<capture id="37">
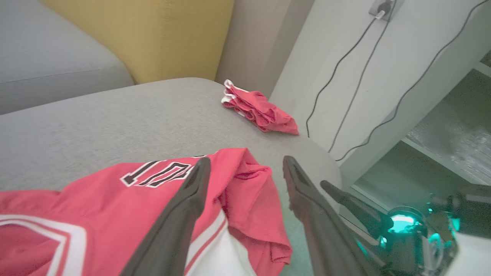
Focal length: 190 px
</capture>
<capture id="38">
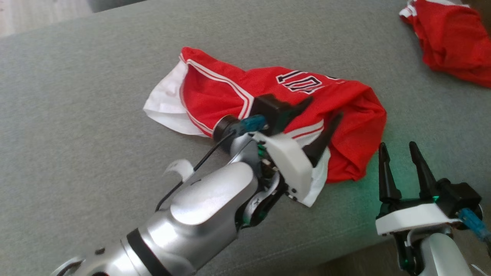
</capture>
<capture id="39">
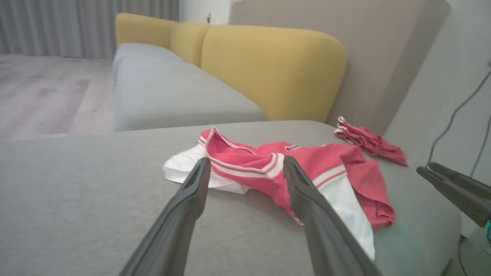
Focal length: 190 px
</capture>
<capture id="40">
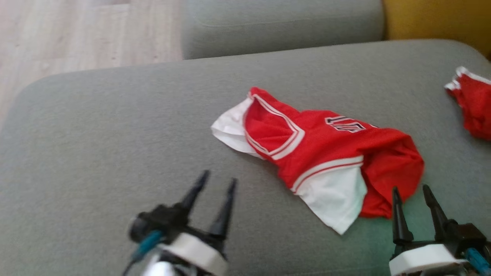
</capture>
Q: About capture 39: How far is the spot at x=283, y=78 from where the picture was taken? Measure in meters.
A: Roughly 0.789 m
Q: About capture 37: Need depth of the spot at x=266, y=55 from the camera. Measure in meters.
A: Roughly 0.694 m
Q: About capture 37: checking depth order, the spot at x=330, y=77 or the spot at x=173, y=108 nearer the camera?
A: The spot at x=173, y=108
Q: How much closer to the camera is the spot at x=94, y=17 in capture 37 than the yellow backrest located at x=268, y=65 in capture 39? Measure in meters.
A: 0.294 m
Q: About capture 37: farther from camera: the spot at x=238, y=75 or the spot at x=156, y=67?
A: The spot at x=238, y=75
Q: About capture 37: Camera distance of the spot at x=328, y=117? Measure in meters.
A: Roughly 0.918 m
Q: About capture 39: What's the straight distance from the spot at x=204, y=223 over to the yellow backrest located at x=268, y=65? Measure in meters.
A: Roughly 0.801 m
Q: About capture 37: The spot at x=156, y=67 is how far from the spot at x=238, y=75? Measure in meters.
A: Roughly 0.322 m
